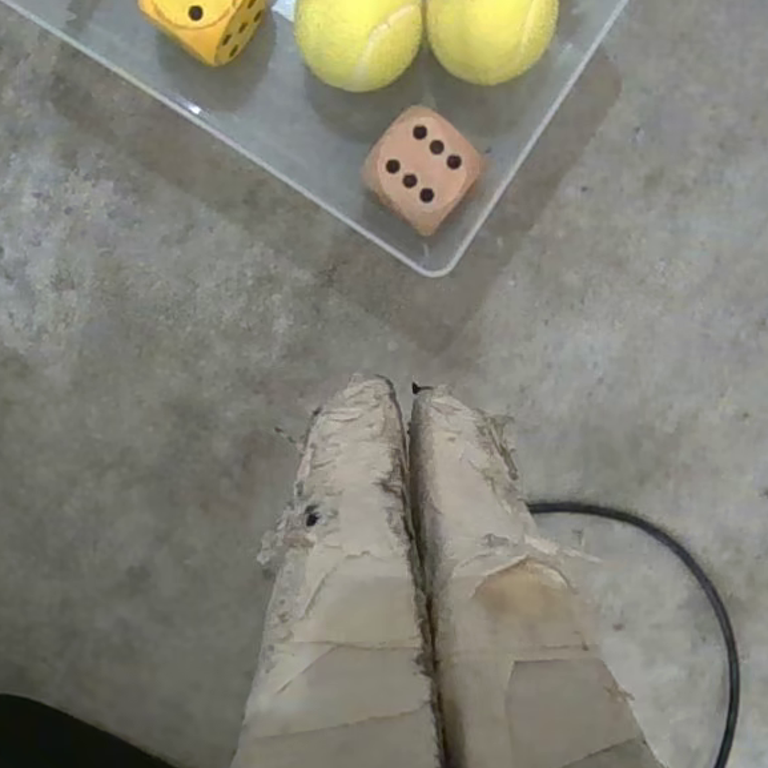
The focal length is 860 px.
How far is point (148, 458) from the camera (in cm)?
51.8
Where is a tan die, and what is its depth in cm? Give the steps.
Pixel: (423, 171)
Edges: (387, 207), (456, 129)
Size in the image = sqrt((456 - 387)^2 + (207 - 129)^2) = 104 px
Physical size ≈ 5.0 cm
Distance from the camera = focal length * physical size / size in the image = 860 * 5.0 / 104 = 41.3 cm
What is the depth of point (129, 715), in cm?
55.1
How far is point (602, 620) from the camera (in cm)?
51.8
